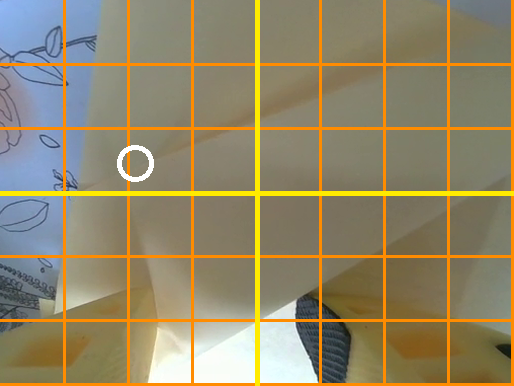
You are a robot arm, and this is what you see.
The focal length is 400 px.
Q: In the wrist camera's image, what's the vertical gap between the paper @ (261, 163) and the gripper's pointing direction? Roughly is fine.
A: 4 centimeters up.
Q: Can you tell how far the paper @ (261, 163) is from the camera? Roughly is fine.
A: 7 centimeters.
